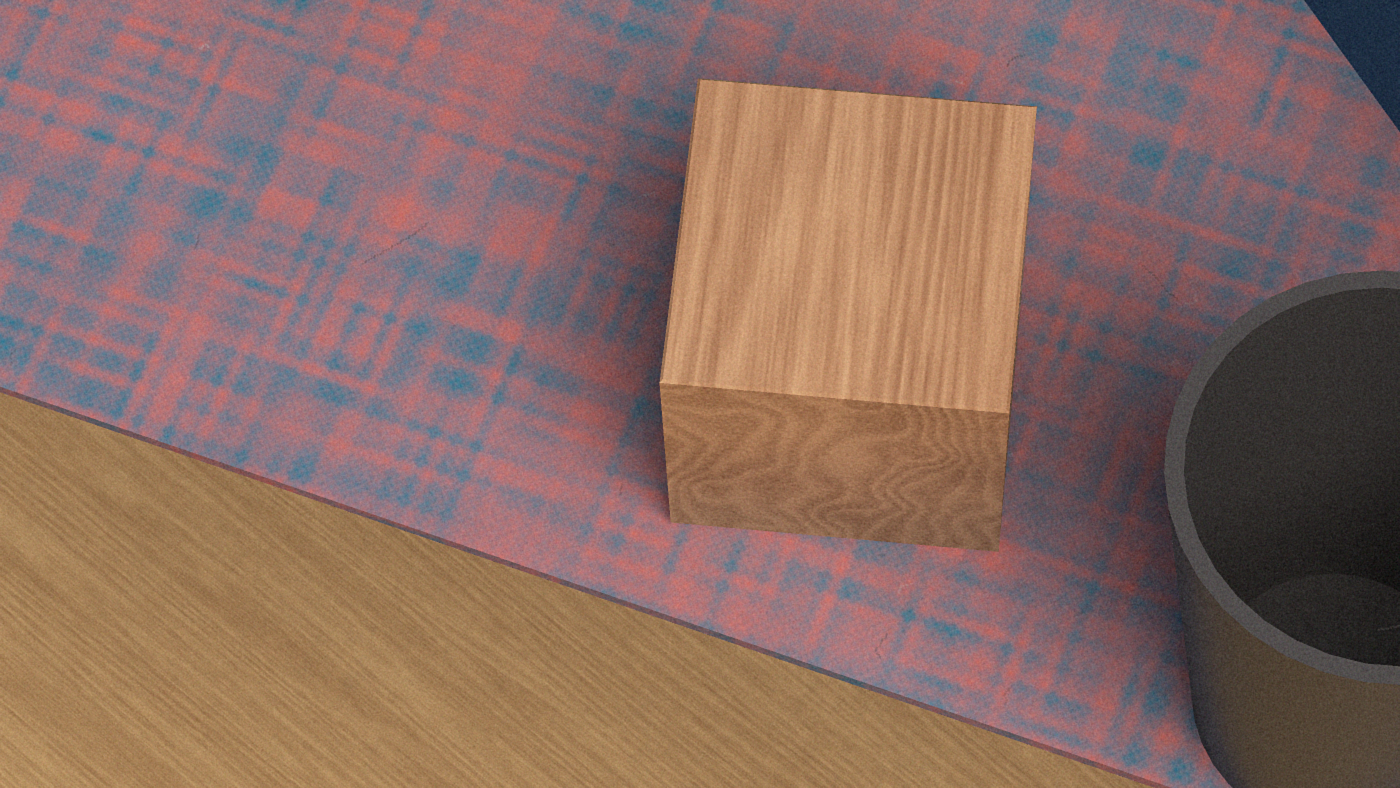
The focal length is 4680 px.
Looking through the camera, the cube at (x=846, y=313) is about 77 cm away.
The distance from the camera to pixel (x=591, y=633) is 159 cm.
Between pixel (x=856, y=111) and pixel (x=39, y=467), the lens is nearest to pixel (x=856, y=111).
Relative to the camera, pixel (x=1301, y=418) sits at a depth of 76 cm.
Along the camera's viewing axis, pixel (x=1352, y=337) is 74 cm out.
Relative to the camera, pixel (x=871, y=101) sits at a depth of 78 cm.
